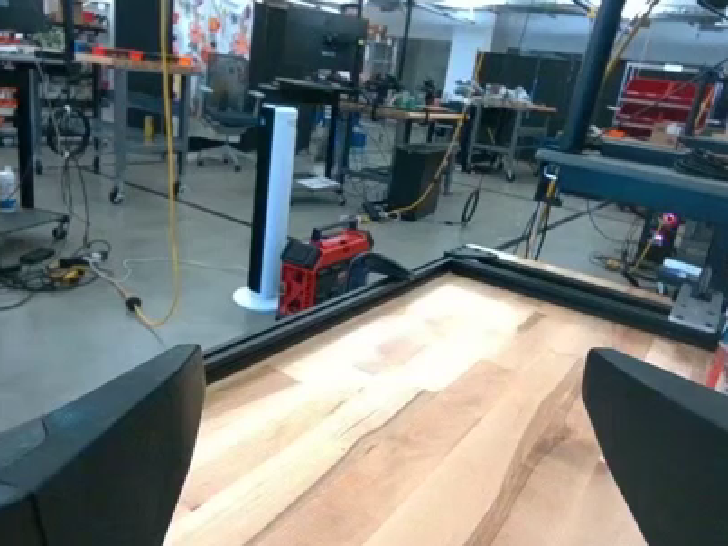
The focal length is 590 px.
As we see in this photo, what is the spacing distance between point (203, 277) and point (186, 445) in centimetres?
288.6

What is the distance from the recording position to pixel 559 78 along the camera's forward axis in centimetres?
497.0

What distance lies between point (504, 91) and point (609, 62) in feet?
13.502

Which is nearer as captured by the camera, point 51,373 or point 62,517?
point 62,517

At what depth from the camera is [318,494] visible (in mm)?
370

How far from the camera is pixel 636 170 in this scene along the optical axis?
109.7 centimetres

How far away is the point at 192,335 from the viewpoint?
2307 mm

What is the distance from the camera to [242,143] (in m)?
4.554

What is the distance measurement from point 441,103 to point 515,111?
0.670 m

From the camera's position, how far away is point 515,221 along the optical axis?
4.506 m

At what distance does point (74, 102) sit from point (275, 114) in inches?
71.13

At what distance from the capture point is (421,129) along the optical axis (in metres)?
5.082

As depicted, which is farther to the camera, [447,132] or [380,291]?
[447,132]

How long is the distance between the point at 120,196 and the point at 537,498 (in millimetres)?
3655

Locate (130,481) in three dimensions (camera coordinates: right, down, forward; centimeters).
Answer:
(-3.1, 2.7, 7.6)

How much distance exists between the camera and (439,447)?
1.422ft

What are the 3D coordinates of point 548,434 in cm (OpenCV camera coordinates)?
(14.5, 12.8, 46.9)

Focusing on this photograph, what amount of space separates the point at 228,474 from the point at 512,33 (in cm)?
553.1

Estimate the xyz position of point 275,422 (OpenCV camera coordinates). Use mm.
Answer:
(-66, 111, 434)

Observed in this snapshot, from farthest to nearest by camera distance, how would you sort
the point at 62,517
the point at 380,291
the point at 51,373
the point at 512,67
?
the point at 512,67
the point at 51,373
the point at 380,291
the point at 62,517

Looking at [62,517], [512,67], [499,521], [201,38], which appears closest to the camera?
[62,517]

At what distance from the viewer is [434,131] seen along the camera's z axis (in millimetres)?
5103

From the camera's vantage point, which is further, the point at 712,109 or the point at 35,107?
the point at 712,109
